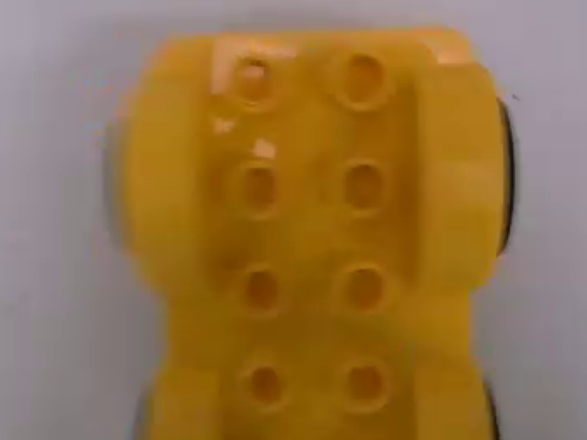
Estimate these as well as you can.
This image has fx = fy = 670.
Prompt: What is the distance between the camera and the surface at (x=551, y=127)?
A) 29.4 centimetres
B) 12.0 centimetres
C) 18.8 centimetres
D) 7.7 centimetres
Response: B)

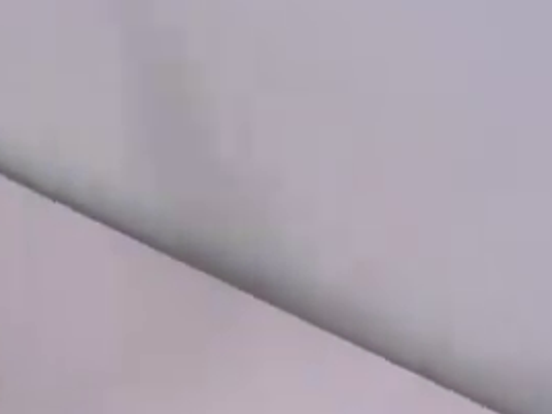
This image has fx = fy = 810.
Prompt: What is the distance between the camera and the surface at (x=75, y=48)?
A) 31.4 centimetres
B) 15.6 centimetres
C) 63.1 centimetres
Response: C)

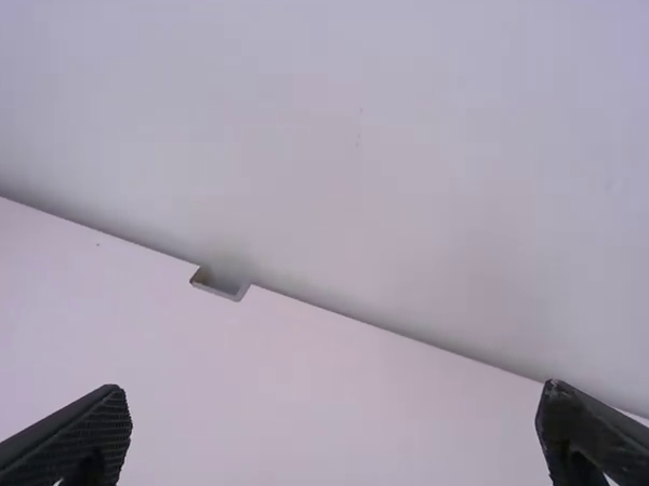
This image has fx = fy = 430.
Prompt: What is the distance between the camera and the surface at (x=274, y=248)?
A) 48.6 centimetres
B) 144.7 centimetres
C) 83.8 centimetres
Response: A)

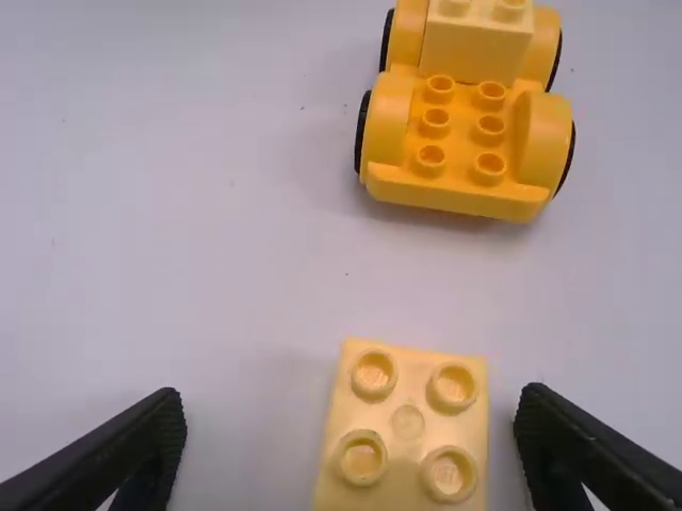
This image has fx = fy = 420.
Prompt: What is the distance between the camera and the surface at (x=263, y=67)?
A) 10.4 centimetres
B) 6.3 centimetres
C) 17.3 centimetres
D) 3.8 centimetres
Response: C)

